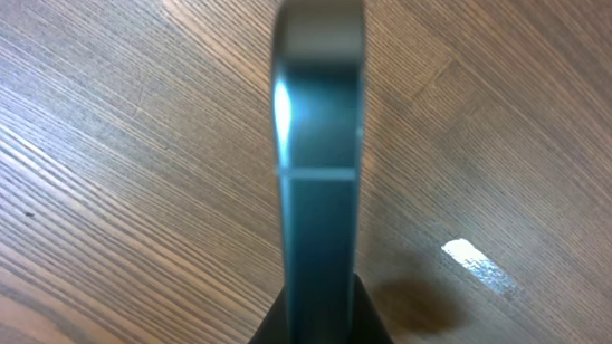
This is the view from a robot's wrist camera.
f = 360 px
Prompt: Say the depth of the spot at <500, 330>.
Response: The spot at <500, 330> sits about 31.3 cm away.

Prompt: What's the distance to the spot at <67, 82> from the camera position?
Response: About 23.7 cm.

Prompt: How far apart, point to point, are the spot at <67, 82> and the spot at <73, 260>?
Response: That's roughly 13.3 cm.

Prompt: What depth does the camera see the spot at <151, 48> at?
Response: 23.1 cm or so.

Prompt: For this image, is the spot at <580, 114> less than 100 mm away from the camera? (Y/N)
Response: N

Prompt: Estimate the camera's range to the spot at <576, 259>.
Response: It's about 29.2 cm away.

